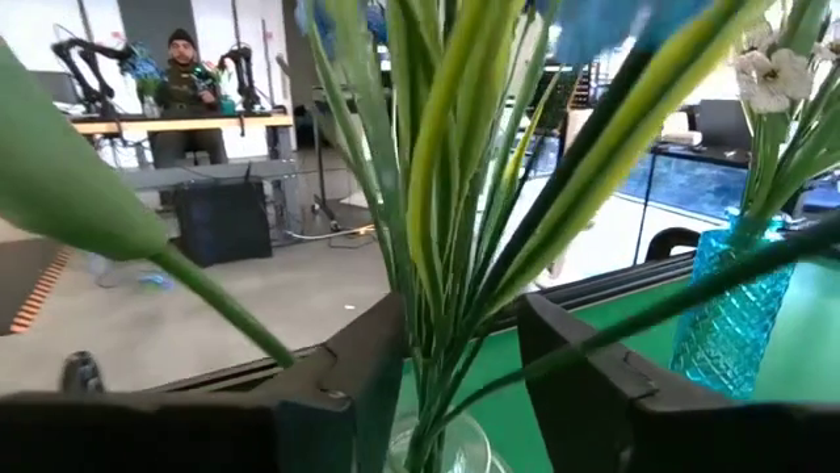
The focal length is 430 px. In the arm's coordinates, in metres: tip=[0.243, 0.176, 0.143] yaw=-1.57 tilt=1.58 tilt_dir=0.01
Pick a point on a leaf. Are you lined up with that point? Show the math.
Leaf: at (68, 201)
Spot straight below the gripper: (463, 314)
Gap right in the image: about -0.064 m
Gap up in the image: about -0.036 m, after correcting for the viewing angle (in raw pixels, the point is above the landing spot)
Image right, in the arm's axes = (cos(yaw), sin(yaw)) = (cos(-1.57), sin(-1.57)) = (0.001, -1.000)
Image up, in the arm's axes = (-sin(yaw), cos(yaw)) = (1.000, 0.001)
Move = gap right * image right + gap up * image up = -0.064 * (0.001, -1.000) + (-0.036) * (1.000, 0.001) = (-0.036, 0.064) m
Target = tip + move = (0.243, 0.176) + (-0.036, 0.064) = (0.207, 0.240) m
Length of the move = sqrt((-0.036)^2 + 0.064^2) = 0.073 m
Lined up (within 0.02 m)? 0.073 >= 0.02, so no
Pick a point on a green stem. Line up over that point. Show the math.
Green stem: at (171, 260)
Spot straight below the gripper: (463, 314)
Gap right in the image: about -0.059 m
Gap up in the image: about -0.022 m, after correcting for the viewing angle (in raw pixels, the point is above the landing spot)
Image right, in the arm's axes = (cos(yaw), sin(yaw)) = (cos(-1.57), sin(-1.57)) = (0.001, -1.000)
Image up, in the arm's axes = (-sin(yaw), cos(yaw)) = (1.000, 0.001)
Move = gap right * image right + gap up * image up = -0.059 * (0.001, -1.000) + (-0.022) * (1.000, 0.001) = (-0.022, 0.059) m
Target = tip + move = (0.243, 0.176) + (-0.022, 0.059) = (0.221, 0.235) m
Length of the move = sqrt((-0.022)^2 + 0.059^2) = 0.063 m
Lined up to begin with (within 0.02 m)? 0.063 >= 0.02, so no
